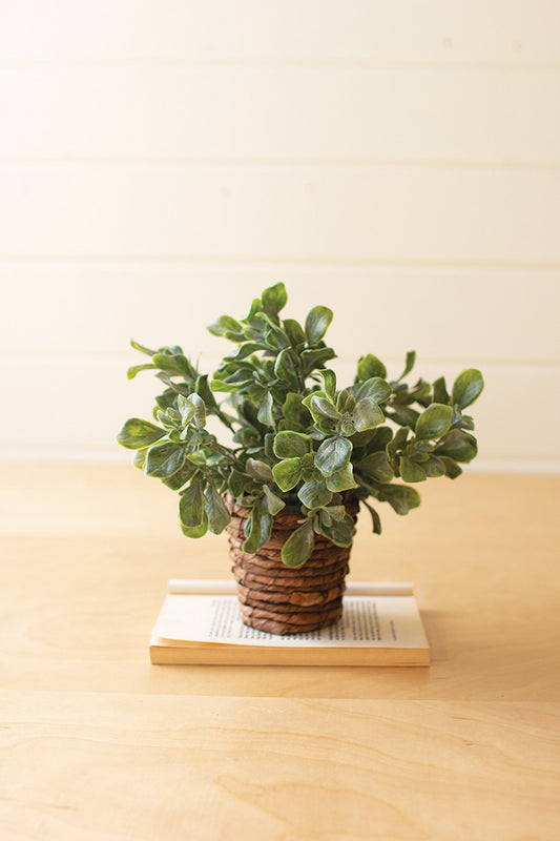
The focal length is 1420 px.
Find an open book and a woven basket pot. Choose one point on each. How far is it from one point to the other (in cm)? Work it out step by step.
Open book: at (236, 642), depth: about 97.4 cm
Woven basket pot: at (284, 583), depth: about 96.2 cm
Gap in the image plane: about 5.3 cm
Depth gap = 97.4 - 96.2 = 1.2 cm
Straight-line distance = sqrt(gap in the image plane^2 + depth gap^2) = sqrt(5.3^2 + 1.2^2) = 5.4 cm
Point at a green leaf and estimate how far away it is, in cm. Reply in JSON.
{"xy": [298, 546], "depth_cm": 92.6}
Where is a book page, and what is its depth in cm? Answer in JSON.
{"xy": [341, 634], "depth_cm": 99.4}
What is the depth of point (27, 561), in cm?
118.0
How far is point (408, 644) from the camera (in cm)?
97.9
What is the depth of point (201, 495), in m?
0.924
